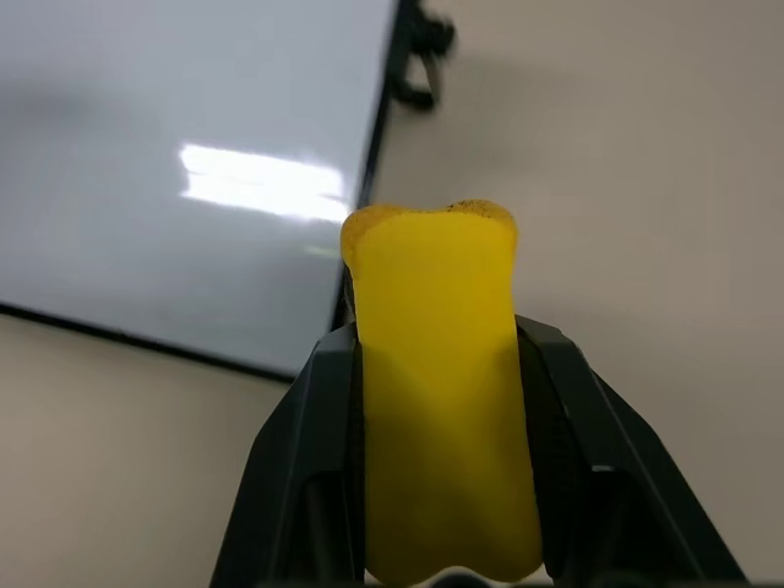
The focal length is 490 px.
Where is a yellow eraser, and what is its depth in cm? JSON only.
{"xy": [450, 501], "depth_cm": 7.4}
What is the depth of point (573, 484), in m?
0.063
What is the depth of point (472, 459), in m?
0.075
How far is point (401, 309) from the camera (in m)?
0.083
